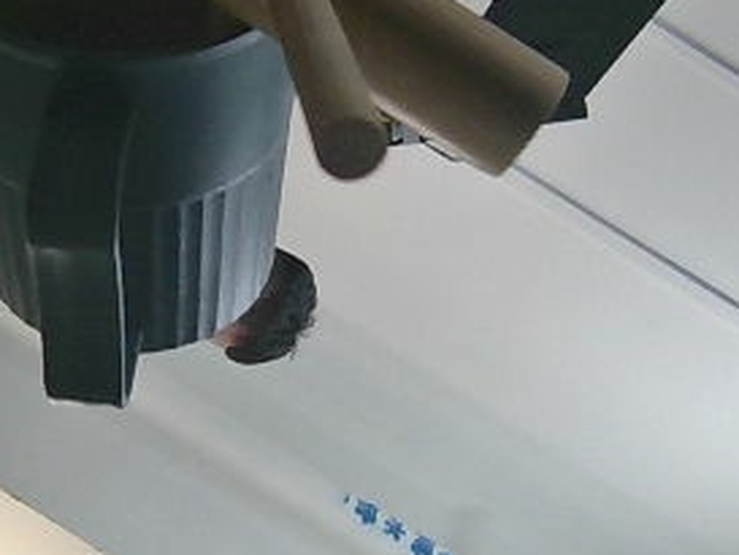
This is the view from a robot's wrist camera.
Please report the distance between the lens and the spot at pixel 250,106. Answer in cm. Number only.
26.3
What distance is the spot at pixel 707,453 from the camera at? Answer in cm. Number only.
289.2
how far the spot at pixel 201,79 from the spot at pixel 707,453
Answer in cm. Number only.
278.9
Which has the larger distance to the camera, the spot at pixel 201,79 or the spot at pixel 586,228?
spot at pixel 586,228
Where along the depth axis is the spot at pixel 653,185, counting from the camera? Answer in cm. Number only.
255.2
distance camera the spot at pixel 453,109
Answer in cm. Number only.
23.3
